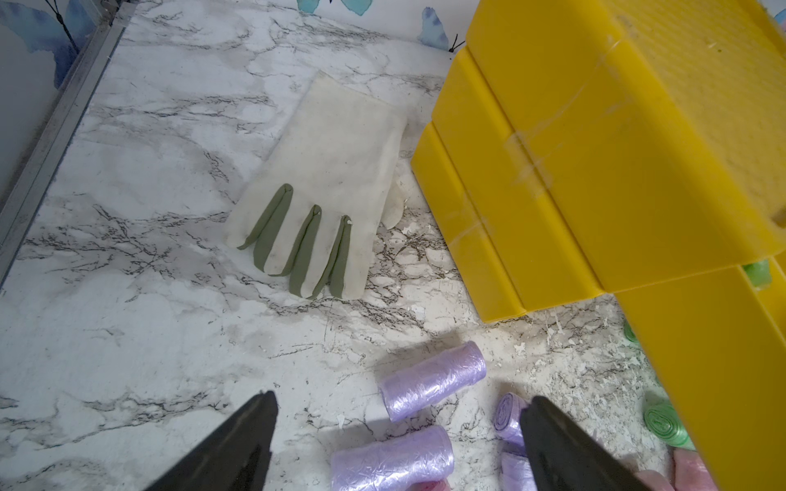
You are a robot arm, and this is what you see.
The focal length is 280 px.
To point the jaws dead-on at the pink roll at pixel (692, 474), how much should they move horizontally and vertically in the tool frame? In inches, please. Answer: Right: 11.9in, down: 9.1in
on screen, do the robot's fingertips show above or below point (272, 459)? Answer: Above
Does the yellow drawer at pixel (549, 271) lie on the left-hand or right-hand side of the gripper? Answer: Right
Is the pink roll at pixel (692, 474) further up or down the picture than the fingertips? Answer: Down
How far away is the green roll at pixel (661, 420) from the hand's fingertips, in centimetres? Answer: Approximately 36.5cm
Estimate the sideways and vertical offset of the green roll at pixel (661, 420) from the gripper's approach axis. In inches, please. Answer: Right: 11.1in, down: 7.7in
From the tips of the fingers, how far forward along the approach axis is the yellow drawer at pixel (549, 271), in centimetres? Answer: Approximately 11.0cm
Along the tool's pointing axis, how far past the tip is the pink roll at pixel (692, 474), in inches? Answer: Approximately 3.6in
